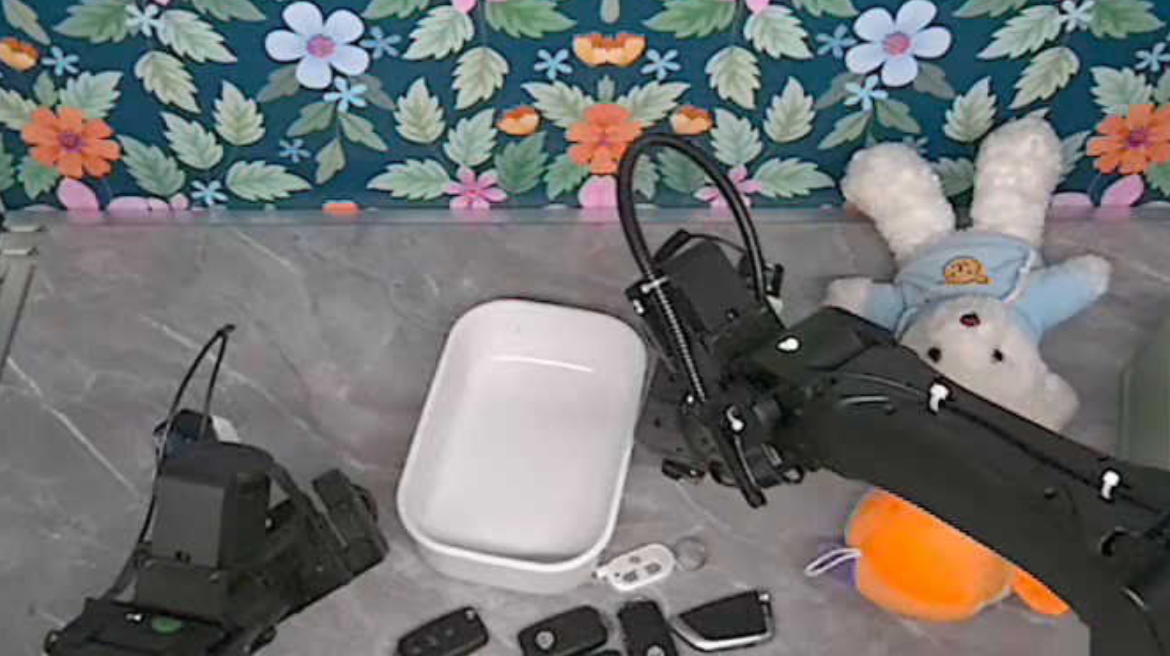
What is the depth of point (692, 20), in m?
1.101
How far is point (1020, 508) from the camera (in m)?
0.566
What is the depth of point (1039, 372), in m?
1.023
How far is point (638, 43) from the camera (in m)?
1.120
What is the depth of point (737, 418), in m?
0.693
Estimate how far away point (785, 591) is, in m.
0.980
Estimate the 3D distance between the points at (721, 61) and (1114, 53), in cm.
34.0
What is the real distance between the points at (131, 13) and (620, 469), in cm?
56.2
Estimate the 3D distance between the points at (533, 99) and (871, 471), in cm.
61.5
